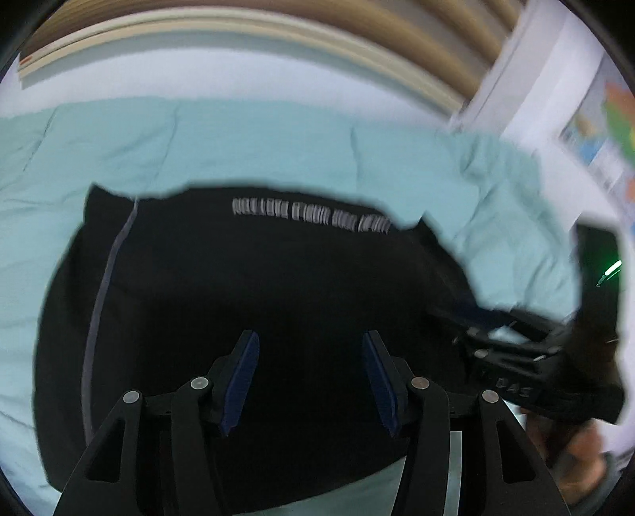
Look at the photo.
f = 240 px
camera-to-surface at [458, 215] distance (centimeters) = 47.3
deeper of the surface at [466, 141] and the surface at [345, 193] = surface at [466, 141]
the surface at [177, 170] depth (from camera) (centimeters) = 32.1
